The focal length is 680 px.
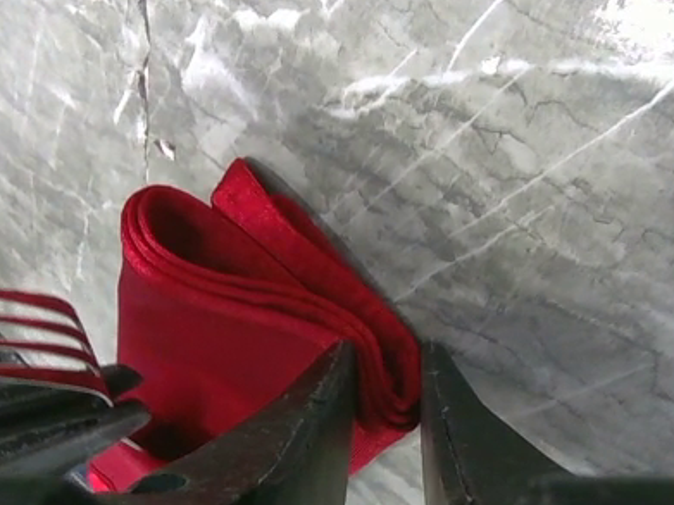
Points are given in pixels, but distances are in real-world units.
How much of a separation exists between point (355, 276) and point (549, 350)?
0.046m

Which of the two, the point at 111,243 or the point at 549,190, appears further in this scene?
the point at 111,243

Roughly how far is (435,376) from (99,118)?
13.3cm

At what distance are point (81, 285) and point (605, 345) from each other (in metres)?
0.224

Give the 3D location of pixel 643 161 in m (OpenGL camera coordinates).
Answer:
(0.044, 0.013, -0.094)

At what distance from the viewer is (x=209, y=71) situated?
156 mm

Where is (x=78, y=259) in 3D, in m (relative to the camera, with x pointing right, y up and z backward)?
(-0.098, -0.003, -0.270)

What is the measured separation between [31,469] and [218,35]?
116 mm

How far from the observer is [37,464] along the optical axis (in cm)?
17.5

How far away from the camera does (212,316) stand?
170 millimetres

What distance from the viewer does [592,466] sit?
130 millimetres

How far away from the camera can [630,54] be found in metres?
0.089

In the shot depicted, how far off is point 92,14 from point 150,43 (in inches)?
0.92

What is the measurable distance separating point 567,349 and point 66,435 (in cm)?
12.6

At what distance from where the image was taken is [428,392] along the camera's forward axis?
12.2 centimetres

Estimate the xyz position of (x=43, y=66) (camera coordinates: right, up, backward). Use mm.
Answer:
(-86, 55, -211)

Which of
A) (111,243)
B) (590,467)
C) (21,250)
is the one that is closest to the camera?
(590,467)

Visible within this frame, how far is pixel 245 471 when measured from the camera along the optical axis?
81 millimetres

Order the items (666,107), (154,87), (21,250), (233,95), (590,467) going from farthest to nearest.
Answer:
(21,250), (154,87), (233,95), (590,467), (666,107)

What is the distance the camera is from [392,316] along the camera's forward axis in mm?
148

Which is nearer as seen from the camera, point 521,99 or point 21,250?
point 521,99

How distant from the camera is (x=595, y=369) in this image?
11.8 cm

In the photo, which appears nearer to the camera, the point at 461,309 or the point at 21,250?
the point at 461,309
